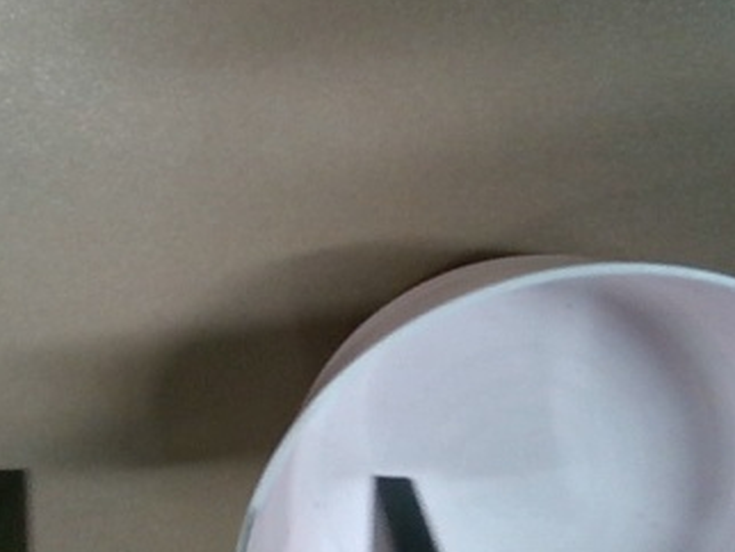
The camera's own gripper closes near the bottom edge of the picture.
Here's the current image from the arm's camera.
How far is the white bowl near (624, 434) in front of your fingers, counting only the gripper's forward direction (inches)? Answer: 0.4
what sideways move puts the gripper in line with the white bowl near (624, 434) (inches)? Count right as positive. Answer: +3.2
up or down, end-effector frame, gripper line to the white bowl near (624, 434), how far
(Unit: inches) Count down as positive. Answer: -0.7
